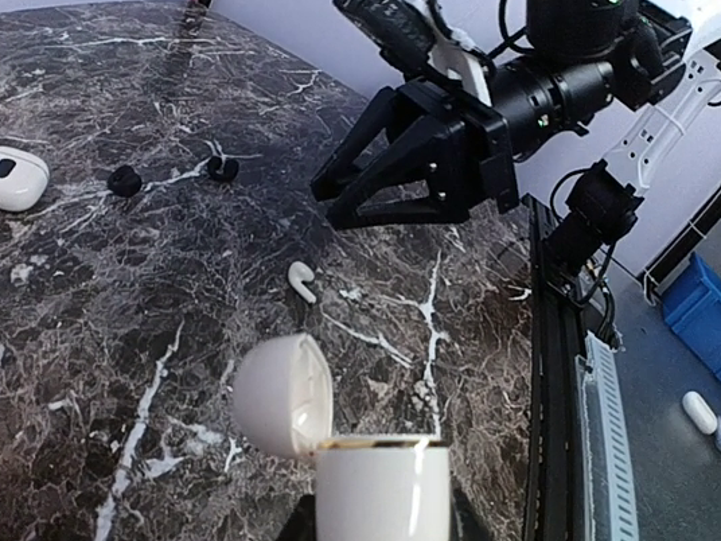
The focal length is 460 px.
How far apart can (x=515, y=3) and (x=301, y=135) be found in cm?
44.2

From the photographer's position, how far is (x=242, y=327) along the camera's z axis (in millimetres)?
266

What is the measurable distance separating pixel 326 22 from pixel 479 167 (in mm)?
645

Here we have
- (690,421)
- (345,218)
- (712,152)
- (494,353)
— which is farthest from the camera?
(712,152)

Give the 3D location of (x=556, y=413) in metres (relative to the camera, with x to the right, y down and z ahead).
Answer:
(0.164, 0.121, 0.351)

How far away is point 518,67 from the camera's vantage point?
24.6cm

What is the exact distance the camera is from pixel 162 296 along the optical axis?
0.249 m

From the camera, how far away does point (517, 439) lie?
30.7 centimetres

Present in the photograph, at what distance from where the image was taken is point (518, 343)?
1.316 feet

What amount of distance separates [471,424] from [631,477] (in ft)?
0.606

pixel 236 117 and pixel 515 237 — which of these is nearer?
pixel 236 117

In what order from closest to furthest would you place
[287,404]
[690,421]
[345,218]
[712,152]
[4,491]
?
[287,404]
[4,491]
[345,218]
[690,421]
[712,152]

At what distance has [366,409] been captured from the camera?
266mm

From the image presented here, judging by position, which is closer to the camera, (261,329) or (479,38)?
(261,329)

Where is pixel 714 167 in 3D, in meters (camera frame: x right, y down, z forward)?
(0.624, -0.181, 0.633)

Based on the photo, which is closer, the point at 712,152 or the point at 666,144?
the point at 666,144

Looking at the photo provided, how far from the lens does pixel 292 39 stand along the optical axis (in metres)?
0.770

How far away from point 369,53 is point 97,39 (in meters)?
0.460

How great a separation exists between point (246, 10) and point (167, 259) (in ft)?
2.308

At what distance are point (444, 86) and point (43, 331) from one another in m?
0.244

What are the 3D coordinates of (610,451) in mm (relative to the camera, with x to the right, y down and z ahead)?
(218, 160, 344)

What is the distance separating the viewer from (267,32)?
0.779 meters

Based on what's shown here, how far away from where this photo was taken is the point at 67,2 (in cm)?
49.0
